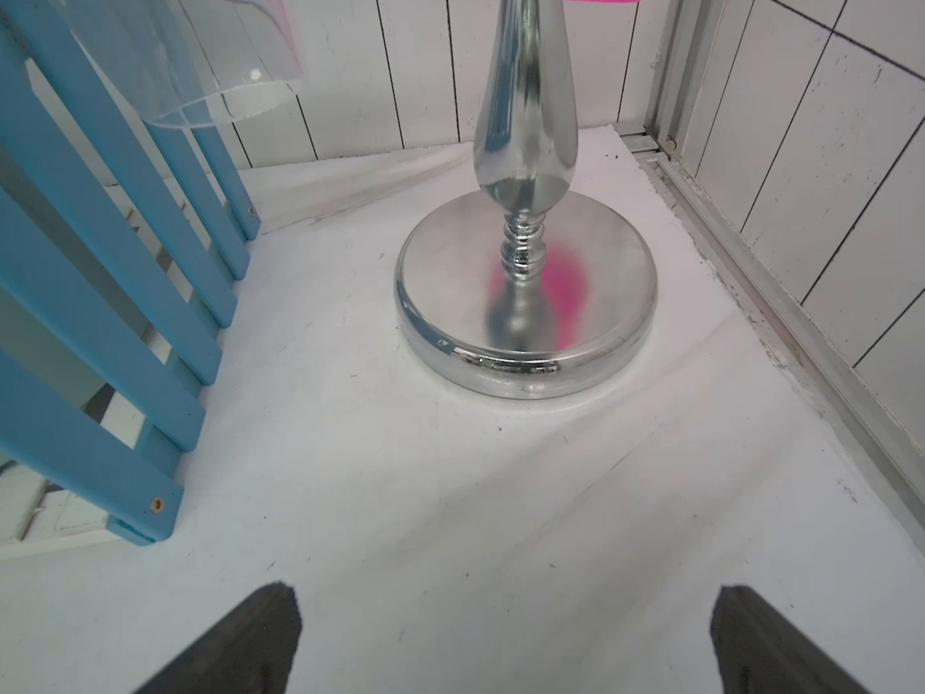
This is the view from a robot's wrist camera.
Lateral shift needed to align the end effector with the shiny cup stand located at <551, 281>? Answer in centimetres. right by 1.9 cm
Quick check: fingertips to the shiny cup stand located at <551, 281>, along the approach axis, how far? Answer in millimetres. 160 mm
